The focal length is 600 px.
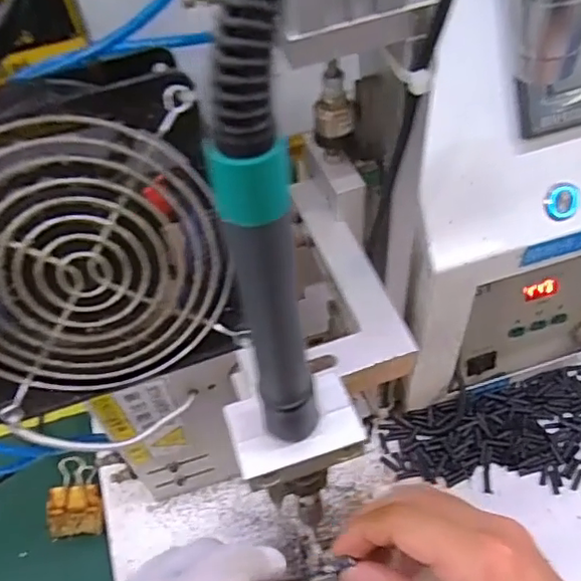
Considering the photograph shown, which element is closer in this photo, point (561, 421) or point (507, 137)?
point (507, 137)

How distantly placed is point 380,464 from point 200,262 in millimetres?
207

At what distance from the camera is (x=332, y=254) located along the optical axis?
0.793ft

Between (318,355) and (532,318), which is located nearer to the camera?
(318,355)

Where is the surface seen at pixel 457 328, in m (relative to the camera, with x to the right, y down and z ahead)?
(0.092, 0.022, 0.329)

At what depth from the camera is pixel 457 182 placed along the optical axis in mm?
280

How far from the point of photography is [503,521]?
26.2 cm

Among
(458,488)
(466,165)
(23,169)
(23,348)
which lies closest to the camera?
(23,169)

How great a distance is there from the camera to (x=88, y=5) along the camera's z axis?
0.25 metres

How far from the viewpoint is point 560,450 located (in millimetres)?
373

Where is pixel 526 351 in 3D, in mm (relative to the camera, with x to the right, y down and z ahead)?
(159, 42, 400)

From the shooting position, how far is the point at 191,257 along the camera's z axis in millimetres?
243

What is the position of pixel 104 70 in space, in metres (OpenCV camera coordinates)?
(-0.068, -0.079, 0.233)

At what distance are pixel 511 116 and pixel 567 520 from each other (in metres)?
0.24

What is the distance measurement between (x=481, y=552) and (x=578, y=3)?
0.20 m

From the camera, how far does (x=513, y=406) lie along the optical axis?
15.41 inches

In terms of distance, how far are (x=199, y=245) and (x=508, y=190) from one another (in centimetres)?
14.6

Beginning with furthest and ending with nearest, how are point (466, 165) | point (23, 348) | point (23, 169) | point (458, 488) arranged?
point (458, 488), point (466, 165), point (23, 348), point (23, 169)

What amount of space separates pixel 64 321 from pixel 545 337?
30.5 centimetres

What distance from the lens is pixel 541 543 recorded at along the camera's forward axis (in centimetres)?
34.1

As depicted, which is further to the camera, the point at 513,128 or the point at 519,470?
the point at 519,470

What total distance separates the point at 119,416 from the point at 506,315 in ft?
0.80

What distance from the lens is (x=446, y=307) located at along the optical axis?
31.2 cm
